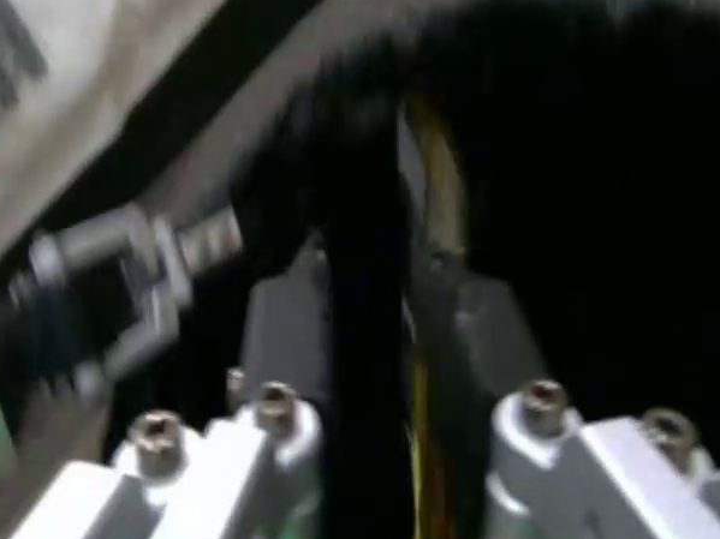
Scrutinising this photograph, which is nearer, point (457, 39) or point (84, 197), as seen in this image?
point (457, 39)

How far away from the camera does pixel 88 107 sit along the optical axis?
0.66 m

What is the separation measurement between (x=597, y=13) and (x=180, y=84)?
0.67m

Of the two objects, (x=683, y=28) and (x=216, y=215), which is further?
(x=216, y=215)

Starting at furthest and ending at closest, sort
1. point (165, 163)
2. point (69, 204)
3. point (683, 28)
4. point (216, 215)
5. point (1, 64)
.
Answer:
point (165, 163)
point (69, 204)
point (1, 64)
point (216, 215)
point (683, 28)

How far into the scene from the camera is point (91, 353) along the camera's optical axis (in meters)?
0.20

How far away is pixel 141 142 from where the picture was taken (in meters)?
0.76

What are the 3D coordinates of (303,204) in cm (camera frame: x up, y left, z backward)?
(2.3, 2.6, -27.0)

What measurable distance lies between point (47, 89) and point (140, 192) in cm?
19.2

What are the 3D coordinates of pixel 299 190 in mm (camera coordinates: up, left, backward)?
(28, 28, -270)

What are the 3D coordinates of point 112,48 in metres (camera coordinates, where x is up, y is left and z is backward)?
(0.195, 0.291, -0.668)

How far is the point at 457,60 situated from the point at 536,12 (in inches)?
1.38

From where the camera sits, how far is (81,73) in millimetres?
639

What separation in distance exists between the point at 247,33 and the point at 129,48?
21.1 centimetres

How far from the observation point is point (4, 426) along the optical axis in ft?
0.63

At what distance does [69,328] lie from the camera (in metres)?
0.19

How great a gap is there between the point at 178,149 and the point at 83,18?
0.21 meters

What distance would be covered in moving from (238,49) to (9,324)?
0.71m

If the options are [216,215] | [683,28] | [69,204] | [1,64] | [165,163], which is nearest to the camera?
[683,28]

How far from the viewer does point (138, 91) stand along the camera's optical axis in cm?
72.3

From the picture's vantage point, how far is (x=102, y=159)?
0.71 meters

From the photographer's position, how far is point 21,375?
0.19 meters
